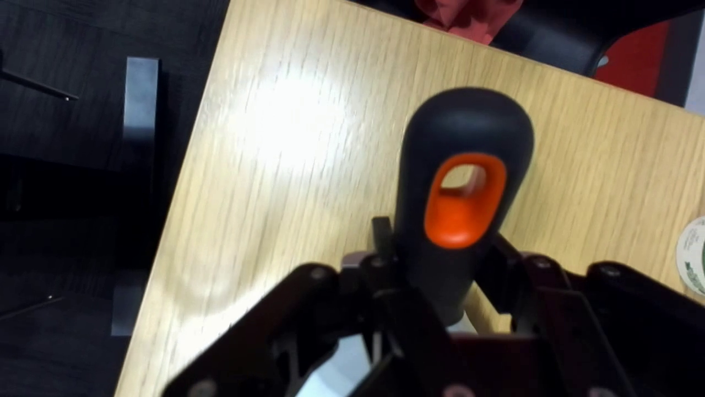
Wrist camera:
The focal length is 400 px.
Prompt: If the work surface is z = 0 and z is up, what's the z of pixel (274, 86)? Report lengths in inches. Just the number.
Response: 0.0

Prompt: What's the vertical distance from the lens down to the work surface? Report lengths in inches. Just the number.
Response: 11.1

